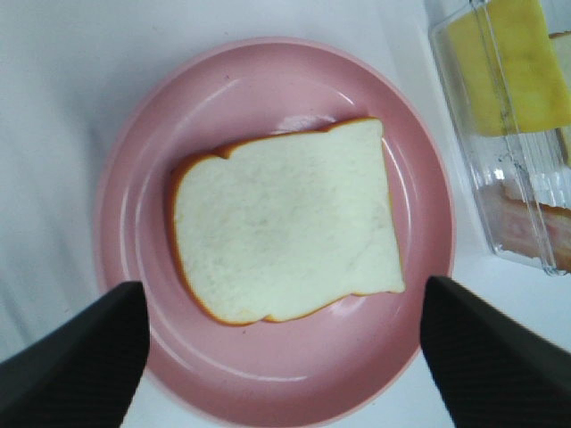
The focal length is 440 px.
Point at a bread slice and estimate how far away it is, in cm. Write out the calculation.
Location: (280, 220)
Opposite edges: (173, 249), (390, 206)
Size in pixels = sqrt((390 - 173)**2 + (249 - 206)**2) = 221 px
Actual size ~ 12.8 cm
Distance = focal length * actual size / size in pixels = 440 * 12.8 / 221 = 25.5 cm
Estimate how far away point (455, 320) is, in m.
0.102
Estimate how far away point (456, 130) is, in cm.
32.1
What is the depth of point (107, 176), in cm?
20.0
